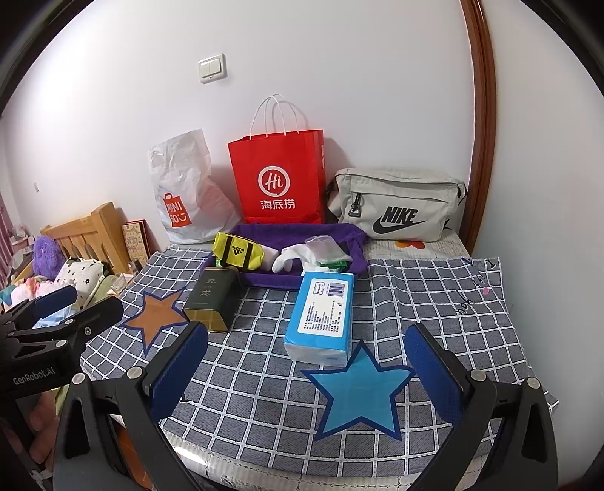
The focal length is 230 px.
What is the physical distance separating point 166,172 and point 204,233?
0.208m

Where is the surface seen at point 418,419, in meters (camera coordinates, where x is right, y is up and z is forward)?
(0.151, -0.219, 0.231)

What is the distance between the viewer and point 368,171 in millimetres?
542

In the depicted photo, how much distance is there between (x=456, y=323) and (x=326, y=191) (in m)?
0.481

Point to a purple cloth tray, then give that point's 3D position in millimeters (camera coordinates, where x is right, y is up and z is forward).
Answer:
(264, 281), at (-85, -50, 463)

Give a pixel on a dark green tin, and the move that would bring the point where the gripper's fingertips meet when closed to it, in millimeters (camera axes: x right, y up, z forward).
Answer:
(213, 298), offset (-162, -36, 247)

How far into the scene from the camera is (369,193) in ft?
1.806

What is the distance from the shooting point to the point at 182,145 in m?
0.468

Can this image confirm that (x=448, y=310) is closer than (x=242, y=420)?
No

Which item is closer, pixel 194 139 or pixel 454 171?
pixel 194 139

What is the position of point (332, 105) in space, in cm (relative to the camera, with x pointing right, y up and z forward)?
(6.9, 41.9, 54.3)

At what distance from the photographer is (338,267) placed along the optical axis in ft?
1.540

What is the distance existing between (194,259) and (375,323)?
489 mm

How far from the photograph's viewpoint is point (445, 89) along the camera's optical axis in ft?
1.478

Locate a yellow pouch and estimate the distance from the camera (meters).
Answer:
(238,252), 0.472 meters

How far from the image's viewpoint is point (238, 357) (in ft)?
1.150

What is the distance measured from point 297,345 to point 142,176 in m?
0.889

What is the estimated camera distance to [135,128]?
60.5cm

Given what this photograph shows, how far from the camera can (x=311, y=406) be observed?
0.275 meters

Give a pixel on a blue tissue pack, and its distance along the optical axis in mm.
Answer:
[321,317], 337 mm

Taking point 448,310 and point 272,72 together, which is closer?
point 448,310

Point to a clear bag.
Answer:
[328, 250]
